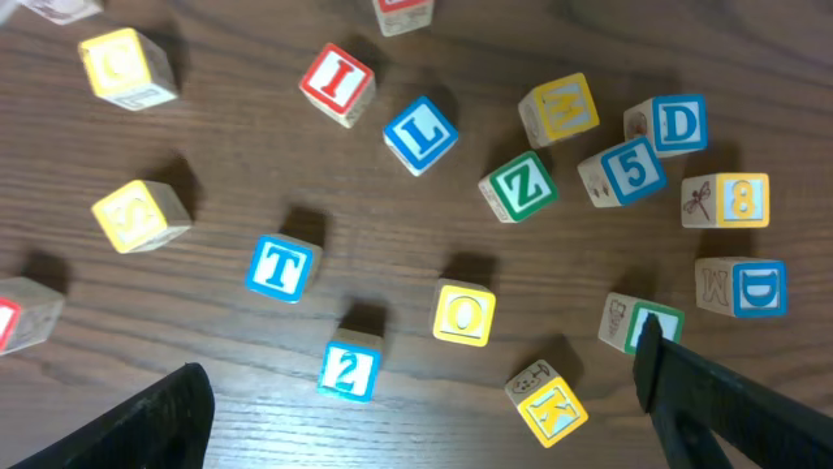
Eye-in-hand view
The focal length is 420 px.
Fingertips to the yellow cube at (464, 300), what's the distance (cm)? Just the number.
13.7
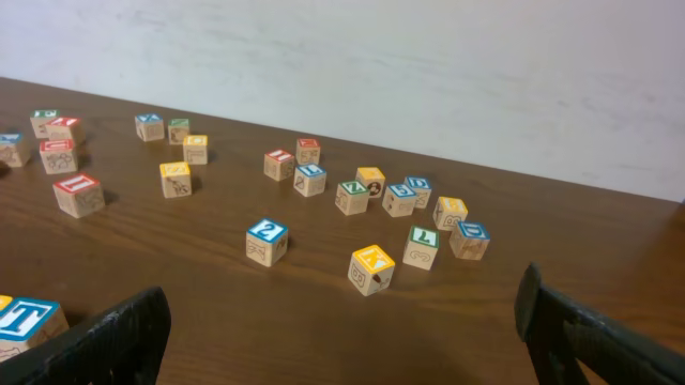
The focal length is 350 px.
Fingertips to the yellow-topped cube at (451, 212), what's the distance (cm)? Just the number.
35.3
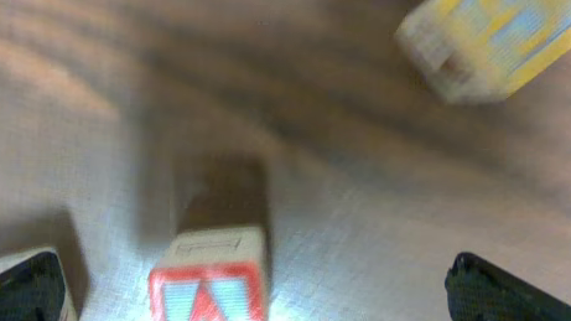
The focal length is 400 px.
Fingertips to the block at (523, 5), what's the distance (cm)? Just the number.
9.3
